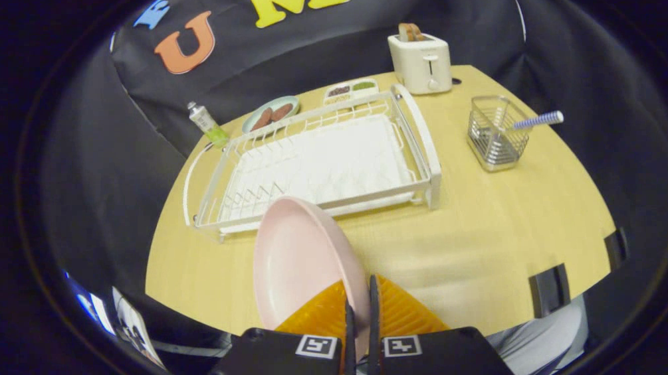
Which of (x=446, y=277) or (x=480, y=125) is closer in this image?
(x=446, y=277)

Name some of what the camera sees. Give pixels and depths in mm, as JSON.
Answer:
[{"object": "dish rack", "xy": [326, 162], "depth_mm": 400}, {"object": "pink plate", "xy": [296, 262], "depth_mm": 220}, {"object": "basket", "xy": [497, 133], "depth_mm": 223}, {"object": "table", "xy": [498, 242], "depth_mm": 207}]

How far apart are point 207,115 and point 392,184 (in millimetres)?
608

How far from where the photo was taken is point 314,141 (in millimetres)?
461

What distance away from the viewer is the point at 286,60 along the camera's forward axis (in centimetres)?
64.2

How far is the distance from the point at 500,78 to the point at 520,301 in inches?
39.40

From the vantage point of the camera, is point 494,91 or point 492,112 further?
point 494,91

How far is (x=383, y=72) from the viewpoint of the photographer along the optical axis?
685mm

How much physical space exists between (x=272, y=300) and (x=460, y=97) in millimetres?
613

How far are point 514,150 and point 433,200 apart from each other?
6.63 inches

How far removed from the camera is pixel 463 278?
197 millimetres

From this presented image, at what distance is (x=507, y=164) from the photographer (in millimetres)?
260

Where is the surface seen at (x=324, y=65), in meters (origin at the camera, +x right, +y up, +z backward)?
(-0.053, 0.517, -0.668)

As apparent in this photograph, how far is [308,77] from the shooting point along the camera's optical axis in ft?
2.33

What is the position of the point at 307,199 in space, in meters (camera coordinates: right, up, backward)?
(-0.044, -0.022, -0.350)

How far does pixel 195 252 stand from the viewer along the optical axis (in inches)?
15.51

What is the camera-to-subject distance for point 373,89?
0.56 metres

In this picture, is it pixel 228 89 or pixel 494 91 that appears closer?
pixel 494 91
